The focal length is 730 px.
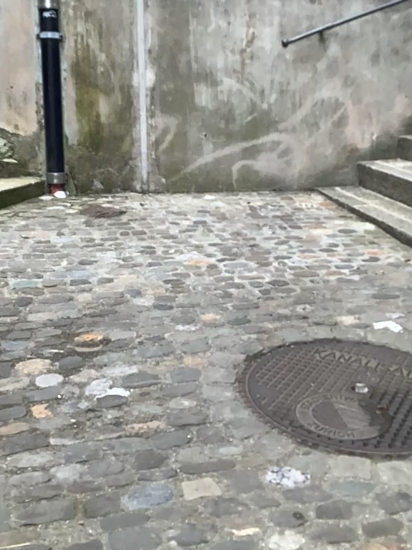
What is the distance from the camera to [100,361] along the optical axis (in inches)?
94.7

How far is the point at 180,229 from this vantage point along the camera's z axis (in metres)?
3.85

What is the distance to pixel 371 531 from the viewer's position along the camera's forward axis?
161 cm

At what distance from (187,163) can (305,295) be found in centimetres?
197

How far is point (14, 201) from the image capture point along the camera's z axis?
4177mm

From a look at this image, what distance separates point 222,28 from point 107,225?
162cm

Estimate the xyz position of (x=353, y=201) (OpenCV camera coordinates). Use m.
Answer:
(0.88, -0.44, 4.33)

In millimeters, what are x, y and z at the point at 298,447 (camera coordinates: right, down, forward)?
(239, 446, 1934)

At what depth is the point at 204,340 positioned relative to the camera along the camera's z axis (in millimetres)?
2562

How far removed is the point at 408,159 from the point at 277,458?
325cm

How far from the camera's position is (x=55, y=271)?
126 inches

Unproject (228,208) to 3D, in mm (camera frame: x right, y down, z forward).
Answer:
(135, -390, 4293)

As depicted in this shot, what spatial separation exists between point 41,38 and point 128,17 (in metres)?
0.55

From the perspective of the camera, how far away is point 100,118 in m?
4.54

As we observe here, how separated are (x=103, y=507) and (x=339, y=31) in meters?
3.83

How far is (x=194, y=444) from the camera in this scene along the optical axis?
6.40 ft

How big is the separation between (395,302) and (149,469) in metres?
1.45

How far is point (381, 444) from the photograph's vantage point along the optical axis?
6.39 ft
